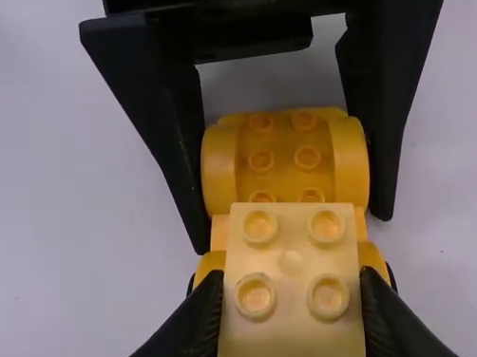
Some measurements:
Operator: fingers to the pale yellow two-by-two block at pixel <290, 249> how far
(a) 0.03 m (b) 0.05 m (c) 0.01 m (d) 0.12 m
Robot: (c) 0.01 m
